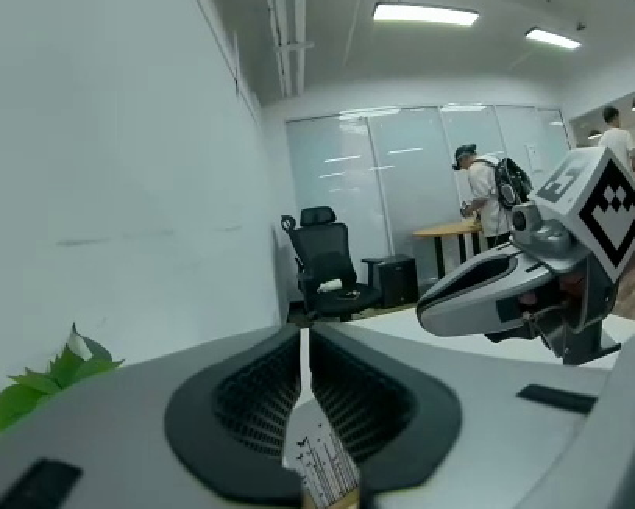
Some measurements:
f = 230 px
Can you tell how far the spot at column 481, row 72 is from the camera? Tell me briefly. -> About 254.7cm from the camera.
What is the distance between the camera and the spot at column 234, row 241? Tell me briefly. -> The camera is 107.1cm from the spot at column 234, row 241.
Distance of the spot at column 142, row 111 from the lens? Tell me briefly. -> Roughly 40.4cm.
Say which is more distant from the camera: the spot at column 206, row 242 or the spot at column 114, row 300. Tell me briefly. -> the spot at column 206, row 242
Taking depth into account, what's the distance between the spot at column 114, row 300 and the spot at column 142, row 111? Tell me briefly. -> It's about 42.9cm.
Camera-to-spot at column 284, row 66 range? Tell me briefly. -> Close to 186.6cm.
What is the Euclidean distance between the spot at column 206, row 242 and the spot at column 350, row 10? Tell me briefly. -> About 299.8cm apart.
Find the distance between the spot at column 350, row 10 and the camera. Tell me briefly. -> 180.1cm.
